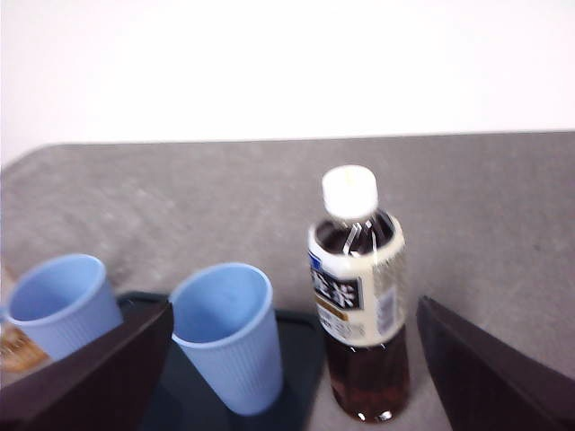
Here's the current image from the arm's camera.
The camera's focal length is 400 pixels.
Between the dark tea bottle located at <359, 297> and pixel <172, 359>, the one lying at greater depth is pixel <172, 359>.
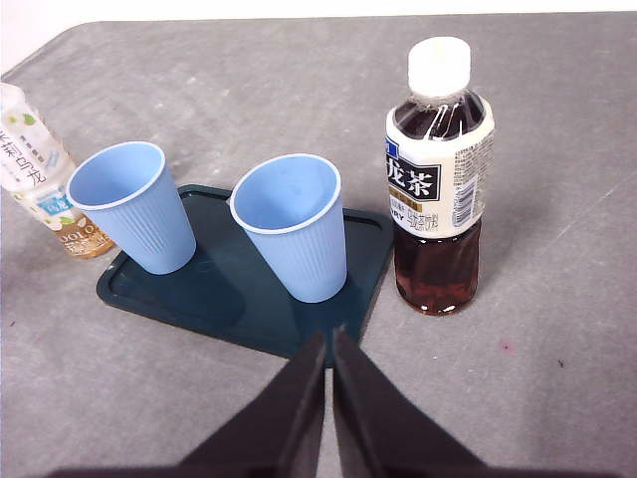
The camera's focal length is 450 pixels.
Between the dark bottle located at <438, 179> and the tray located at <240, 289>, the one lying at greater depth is the tray.
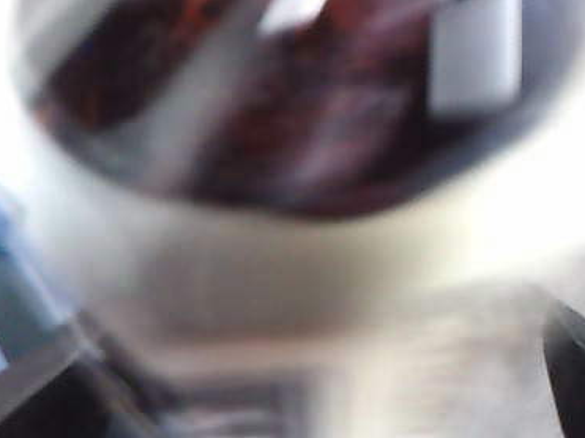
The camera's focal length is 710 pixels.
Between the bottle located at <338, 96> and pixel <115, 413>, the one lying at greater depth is the bottle located at <338, 96>.
